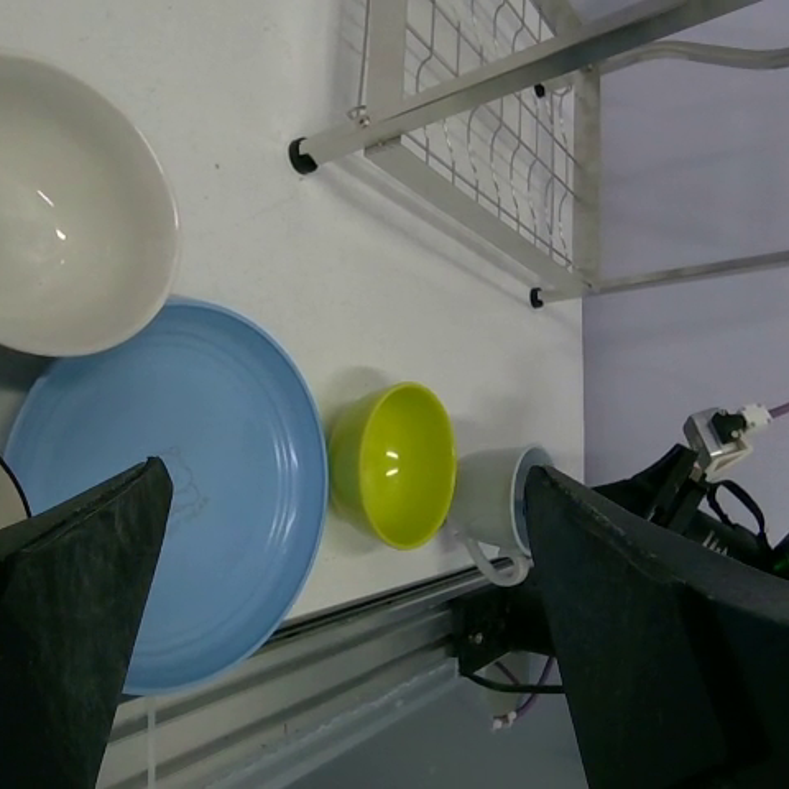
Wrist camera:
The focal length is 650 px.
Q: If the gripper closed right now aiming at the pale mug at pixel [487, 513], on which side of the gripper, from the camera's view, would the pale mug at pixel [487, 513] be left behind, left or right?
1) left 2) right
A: 2
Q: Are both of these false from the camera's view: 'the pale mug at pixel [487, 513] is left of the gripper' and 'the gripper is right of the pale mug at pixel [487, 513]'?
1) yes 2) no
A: 1
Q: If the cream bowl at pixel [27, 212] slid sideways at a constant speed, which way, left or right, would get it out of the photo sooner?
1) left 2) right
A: 1
